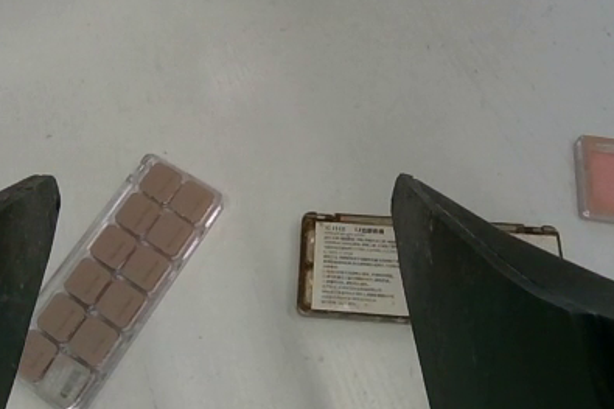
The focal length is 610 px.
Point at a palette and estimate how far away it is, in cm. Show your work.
Location: (115, 276)
Opposite edges: (35, 391), (185, 173)
Apparent span = sqrt((185 - 35)^2 + (391 - 173)^2) = 265 px
Actual span ≈ 12.9 cm
Depth = focal length * actual span / apparent span = 610 * 12.9 / 265 = 29.7 cm
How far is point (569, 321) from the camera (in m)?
0.069
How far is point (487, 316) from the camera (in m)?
0.092
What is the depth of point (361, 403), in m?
0.282
